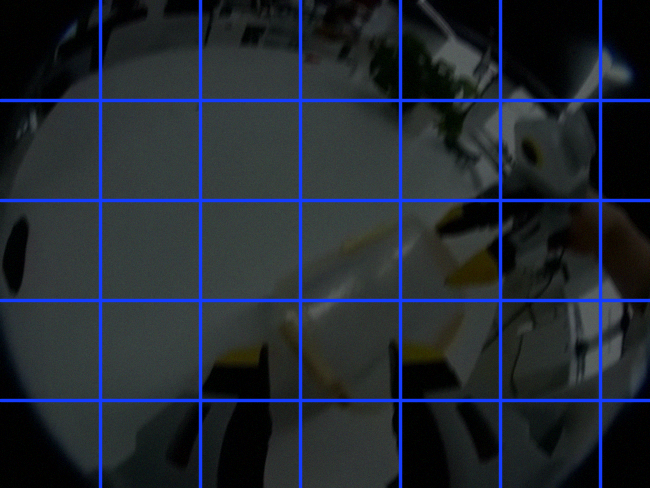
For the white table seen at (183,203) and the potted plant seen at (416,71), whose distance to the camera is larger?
Between the white table seen at (183,203) and the potted plant seen at (416,71), the object deeper in the scene is the potted plant.
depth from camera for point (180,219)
In this image, the depth of point (180,219) is roughly 17.6 cm.
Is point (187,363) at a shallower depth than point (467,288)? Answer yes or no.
Yes.
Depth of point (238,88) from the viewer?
The distance from the camera to point (238,88) is 33.1 cm.
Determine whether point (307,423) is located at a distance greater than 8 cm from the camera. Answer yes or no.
Yes.
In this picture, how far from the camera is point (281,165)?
Point (281,165) has a depth from the camera of 26.7 cm.
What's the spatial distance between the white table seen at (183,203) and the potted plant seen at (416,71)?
The direct distance between the white table seen at (183,203) and the potted plant seen at (416,71) works out to 59.9 cm.
